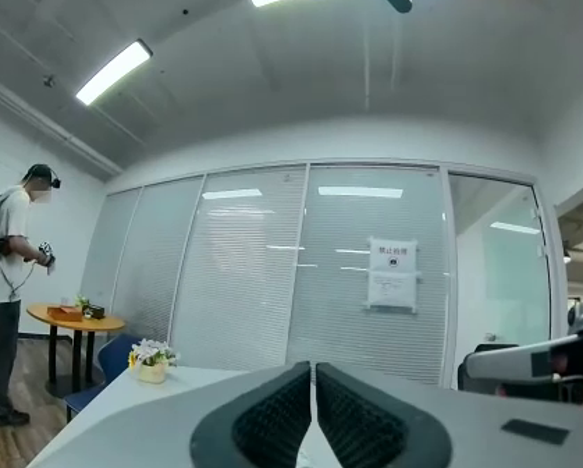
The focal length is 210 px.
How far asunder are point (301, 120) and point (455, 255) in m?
1.917

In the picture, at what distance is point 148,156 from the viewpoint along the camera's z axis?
2.910m

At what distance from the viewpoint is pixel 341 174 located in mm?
1715

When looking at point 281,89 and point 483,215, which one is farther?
point 281,89

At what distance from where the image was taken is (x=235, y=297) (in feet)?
5.422

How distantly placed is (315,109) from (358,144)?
0.704 metres

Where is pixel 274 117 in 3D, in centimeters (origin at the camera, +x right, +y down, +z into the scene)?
(-20.1, -130.6, 224.1)

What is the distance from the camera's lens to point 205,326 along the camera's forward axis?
1.664 m

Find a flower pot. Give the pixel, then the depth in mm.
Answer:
(153, 362), 817 mm

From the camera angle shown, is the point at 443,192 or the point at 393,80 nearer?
the point at 443,192

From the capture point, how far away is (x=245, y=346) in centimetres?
149.3

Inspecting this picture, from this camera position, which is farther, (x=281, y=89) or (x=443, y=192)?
(x=281, y=89)

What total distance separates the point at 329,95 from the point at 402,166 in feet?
4.044

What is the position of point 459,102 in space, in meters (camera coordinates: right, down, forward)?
(1.707, -1.439, 1.640)

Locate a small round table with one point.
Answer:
(102, 323)

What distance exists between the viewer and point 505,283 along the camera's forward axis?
1090 millimetres

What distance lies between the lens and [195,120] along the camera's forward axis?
9.098ft

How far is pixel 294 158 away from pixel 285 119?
1.947ft

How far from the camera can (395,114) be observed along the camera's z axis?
1.793m
